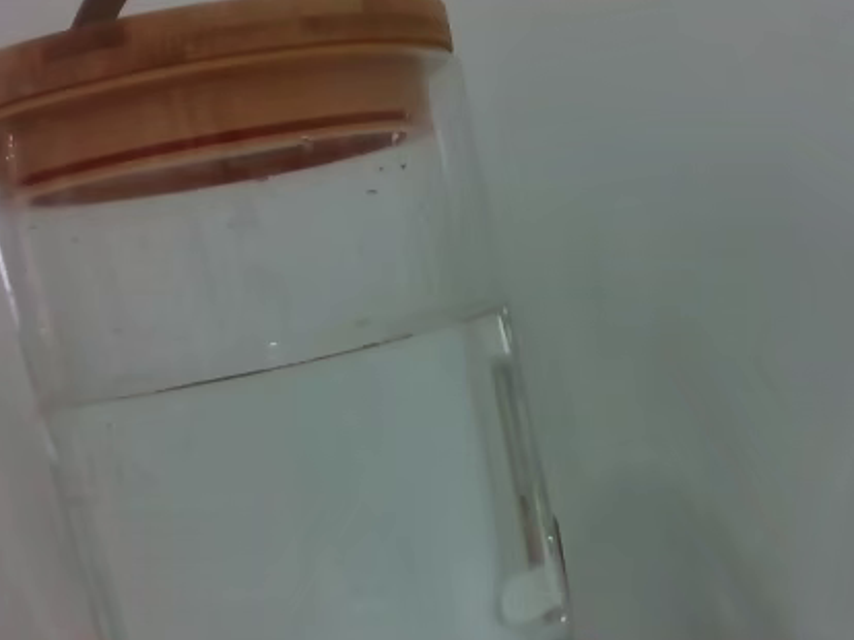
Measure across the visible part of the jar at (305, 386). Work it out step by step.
Real span ~ 14.0 cm
Endpoints: (53, 466), (508, 322)
Apparent span = sqrt((508 - 53)**2 + (466 - 322)**2) = 477 px
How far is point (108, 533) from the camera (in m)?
0.363
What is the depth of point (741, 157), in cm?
43.7
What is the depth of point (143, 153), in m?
0.322
